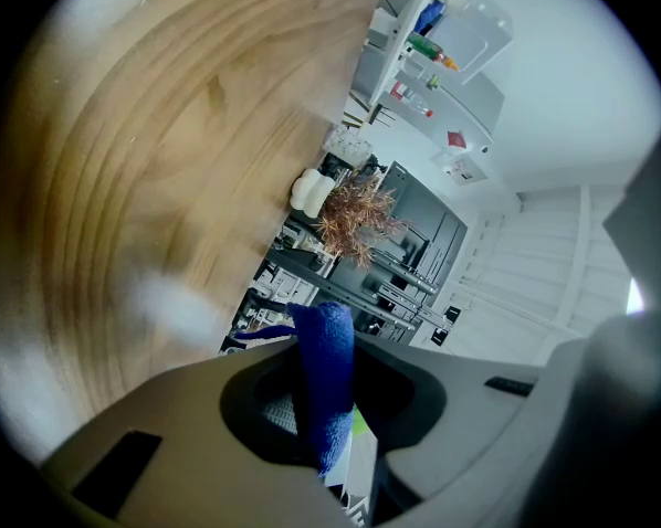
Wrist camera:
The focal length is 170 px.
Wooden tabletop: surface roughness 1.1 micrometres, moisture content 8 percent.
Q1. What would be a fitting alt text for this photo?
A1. A tilted wrist-camera view of a gripper holding a blue fuzzy item beside a wooden surface.

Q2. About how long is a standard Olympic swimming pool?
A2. A standard Olympic swimming pool is 50 metres long.

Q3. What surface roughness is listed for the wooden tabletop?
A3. The listed surface roughness is 1.1 micrometres.

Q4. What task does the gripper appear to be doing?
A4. It appears to be picking up or moving a soft blue item near a wooden table.

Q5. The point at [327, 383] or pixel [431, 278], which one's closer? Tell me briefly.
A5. Looks like the point at [327, 383].

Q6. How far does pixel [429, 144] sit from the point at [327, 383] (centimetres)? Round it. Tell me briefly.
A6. Straight line: 242 centimeters.

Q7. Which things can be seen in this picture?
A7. A wooden tabletop, a gripper, a soft blue item, a spiky brown plant, a small white object, and some bottles are in view.

